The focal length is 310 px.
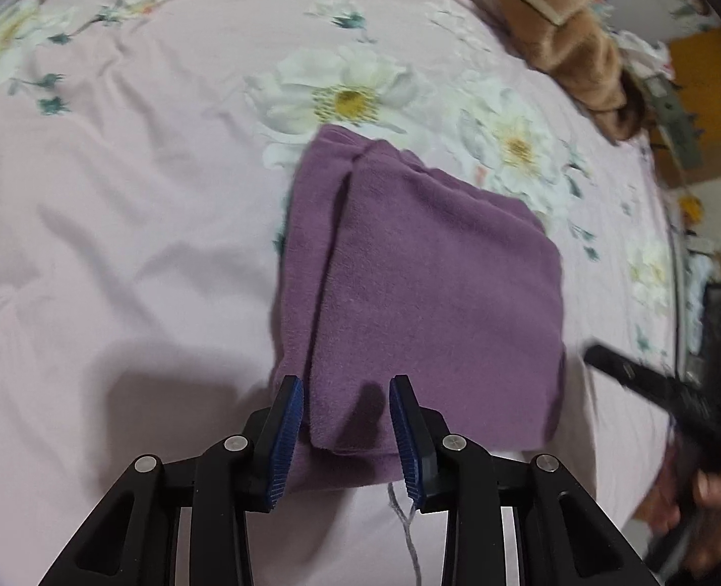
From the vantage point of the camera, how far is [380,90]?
8.17 inches

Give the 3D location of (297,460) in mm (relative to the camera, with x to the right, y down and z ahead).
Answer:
(-29, 77, 126)

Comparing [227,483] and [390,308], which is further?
[390,308]

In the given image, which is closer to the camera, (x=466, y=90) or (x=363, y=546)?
(x=363, y=546)

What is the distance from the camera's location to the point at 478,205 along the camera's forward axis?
0.538 ft

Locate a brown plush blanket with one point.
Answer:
(568, 42)

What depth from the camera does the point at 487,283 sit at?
16.6 cm

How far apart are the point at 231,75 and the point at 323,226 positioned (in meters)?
0.14

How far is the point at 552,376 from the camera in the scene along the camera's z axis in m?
0.19

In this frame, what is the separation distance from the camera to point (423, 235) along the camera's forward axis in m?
0.15

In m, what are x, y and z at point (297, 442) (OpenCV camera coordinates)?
(-0.028, 0.067, 0.127)

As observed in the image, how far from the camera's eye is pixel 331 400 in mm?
129

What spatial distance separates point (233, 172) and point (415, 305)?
4.82 inches

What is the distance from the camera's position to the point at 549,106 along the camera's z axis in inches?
13.14

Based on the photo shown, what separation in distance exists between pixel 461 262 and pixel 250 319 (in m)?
0.11

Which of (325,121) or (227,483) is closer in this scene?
(227,483)

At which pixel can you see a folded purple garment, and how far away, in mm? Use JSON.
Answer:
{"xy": [427, 285], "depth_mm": 150}

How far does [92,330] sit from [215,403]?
0.08 meters

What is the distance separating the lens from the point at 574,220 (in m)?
0.31

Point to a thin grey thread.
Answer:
(409, 543)

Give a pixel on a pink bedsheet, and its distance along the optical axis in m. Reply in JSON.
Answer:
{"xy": [123, 233], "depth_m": 0.127}
